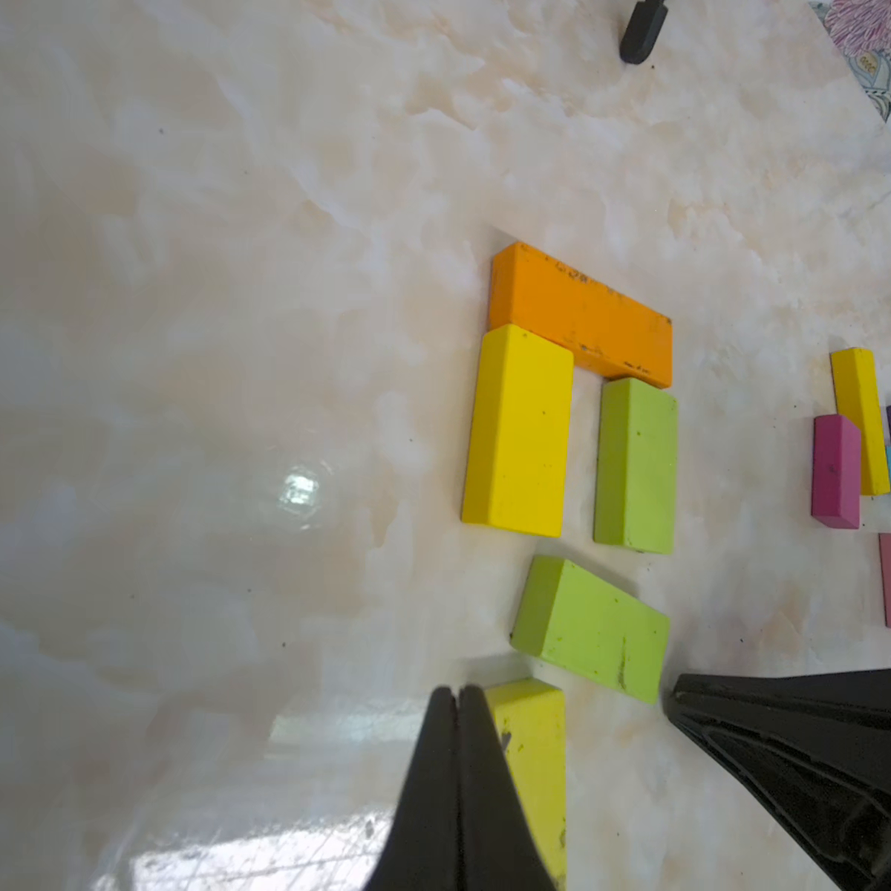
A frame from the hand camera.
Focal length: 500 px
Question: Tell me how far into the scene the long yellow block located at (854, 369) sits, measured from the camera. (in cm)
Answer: 32.6 cm

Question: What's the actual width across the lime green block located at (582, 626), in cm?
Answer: 2.9 cm

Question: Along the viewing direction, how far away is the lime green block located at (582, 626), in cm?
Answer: 16.3 cm

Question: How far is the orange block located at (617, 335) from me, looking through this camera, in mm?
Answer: 188 mm

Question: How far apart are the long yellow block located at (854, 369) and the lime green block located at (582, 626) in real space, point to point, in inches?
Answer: 11.4 in

